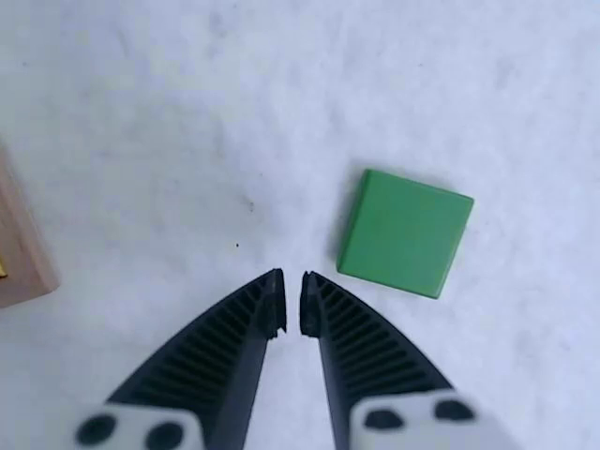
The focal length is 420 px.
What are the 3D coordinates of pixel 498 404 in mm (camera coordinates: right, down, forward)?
(70, 66, 156)

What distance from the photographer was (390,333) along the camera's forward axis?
0.10 metres

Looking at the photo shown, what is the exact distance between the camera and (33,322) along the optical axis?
0.503 feet

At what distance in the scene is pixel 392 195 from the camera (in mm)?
136

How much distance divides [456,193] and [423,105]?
3.0 cm

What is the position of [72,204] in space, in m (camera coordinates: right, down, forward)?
(-0.081, -0.007, 0.145)

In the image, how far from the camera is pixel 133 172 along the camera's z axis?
143 mm

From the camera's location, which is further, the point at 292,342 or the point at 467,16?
the point at 292,342

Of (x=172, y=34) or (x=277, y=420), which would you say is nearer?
(x=172, y=34)

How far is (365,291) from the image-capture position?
15.0cm

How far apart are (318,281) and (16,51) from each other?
0.401 feet

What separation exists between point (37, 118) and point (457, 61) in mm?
138

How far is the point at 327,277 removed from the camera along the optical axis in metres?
0.15

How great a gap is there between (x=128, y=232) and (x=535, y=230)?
0.14 m

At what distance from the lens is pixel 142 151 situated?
0.464ft

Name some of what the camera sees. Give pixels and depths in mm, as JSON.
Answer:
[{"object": "green square", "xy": [405, 233], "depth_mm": 138}]

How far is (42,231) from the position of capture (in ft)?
0.48
